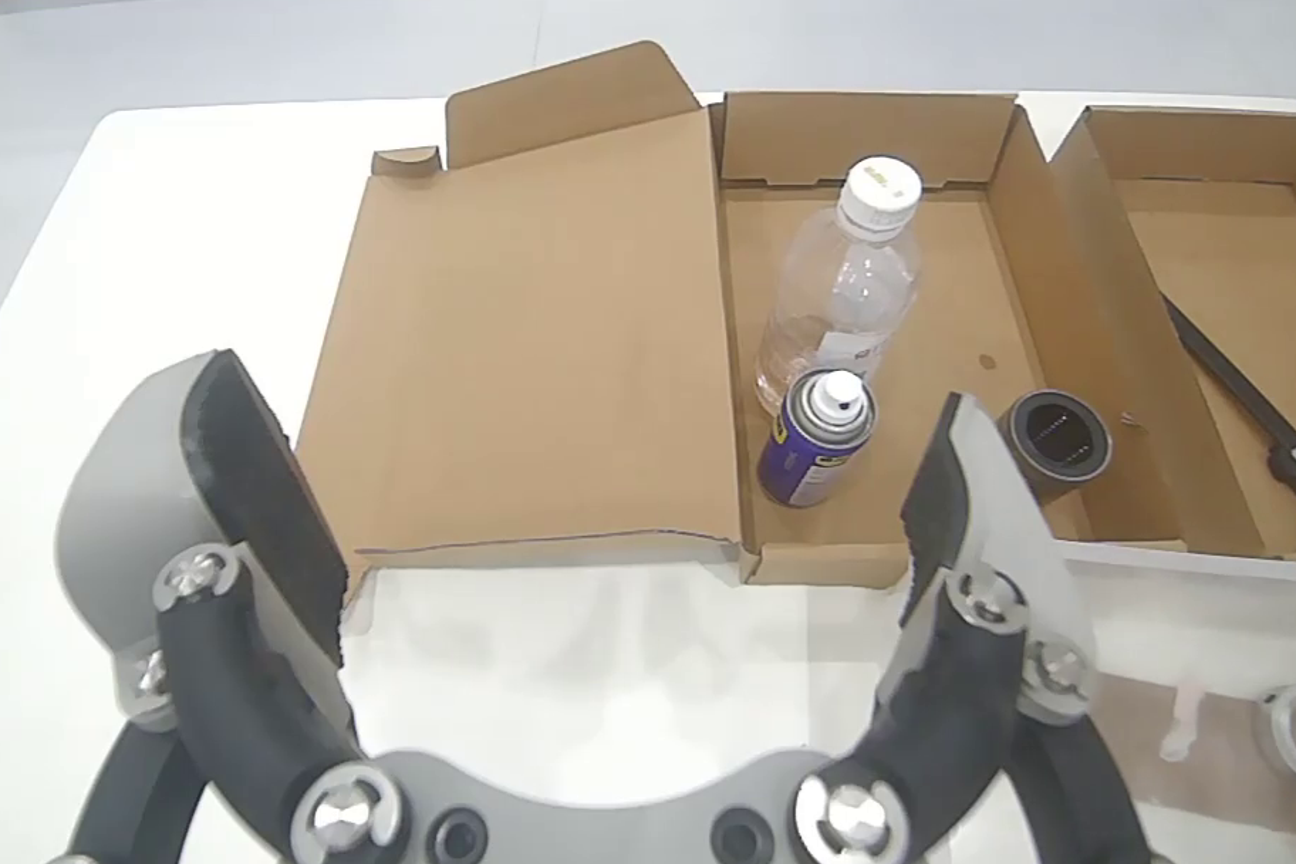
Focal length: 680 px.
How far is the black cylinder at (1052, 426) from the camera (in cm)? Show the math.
Physical size ≈ 5.1 cm
Endpoints: (1034, 390), (1081, 484)
Size in pixels = √((1081 − 1034)² + (484 − 390)²) = 105 px
Depth = focal length × physical size ÷ size in pixels = 680 × 5.1 ÷ 105 = 33.0 cm
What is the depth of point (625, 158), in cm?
47.3
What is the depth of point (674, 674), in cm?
35.8
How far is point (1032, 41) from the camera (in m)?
1.847
